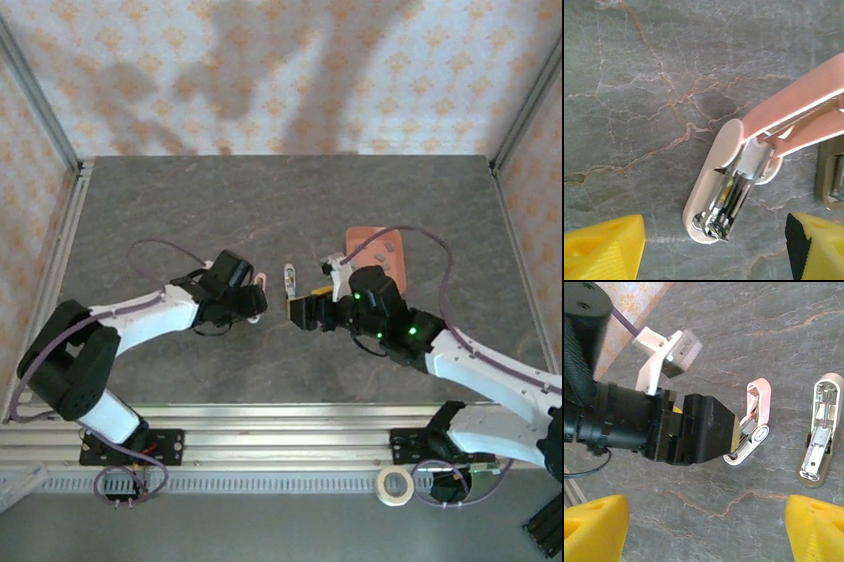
[request] how far left-right is the stapler at 796,125 relative to the hand
[reply] Right by 3.4 cm
[request] Estimate how much forward motion is left before the fingertips draw even with the stapler at 796,125.
[reply] ~2.0 cm
[request] Camera frame question: should the TCP go up or down to point at the stapler at 796,125?
[reply] Up
